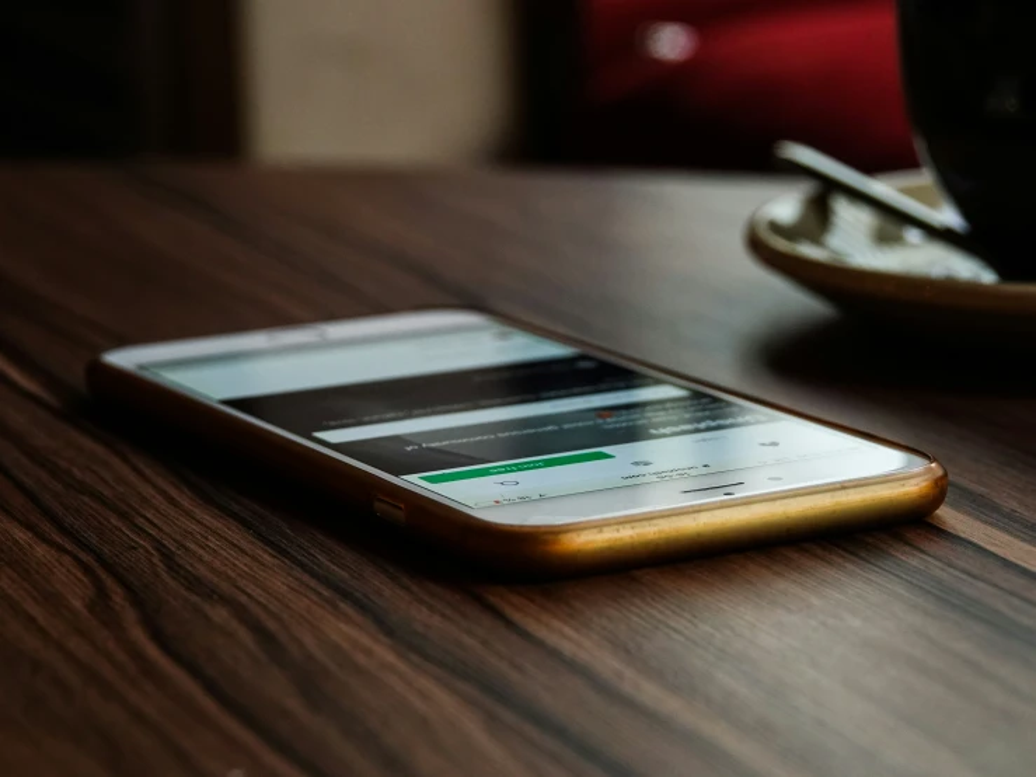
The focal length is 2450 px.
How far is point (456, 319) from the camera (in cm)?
45.4
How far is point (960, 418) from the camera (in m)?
0.410
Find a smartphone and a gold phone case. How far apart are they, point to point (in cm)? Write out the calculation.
Smartphone: at (522, 436), depth ≈ 37.4 cm
Gold phone case: at (564, 539), depth ≈ 32.8 cm
Difference across the image ≈ 1.4 cm
Depth difference = 37.4 - 32.8 = 4.6 cm
Distance = √(difference across the image² + depth difference²) = √(1.4² + 4.6²) = 4.8 cm
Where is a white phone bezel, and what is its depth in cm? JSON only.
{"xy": [544, 507], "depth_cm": 33.9}
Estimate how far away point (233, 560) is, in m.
0.341
